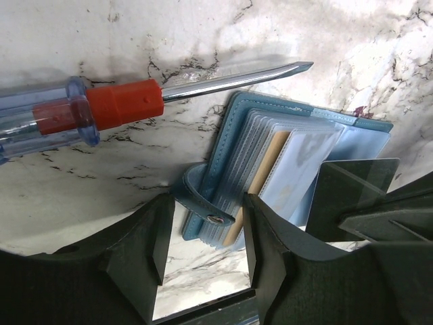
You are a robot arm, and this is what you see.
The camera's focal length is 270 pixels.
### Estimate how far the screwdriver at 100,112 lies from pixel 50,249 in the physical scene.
91 mm

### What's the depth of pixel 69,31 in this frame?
87 mm

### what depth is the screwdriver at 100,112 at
88 mm

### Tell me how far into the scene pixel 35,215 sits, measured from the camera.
121 mm

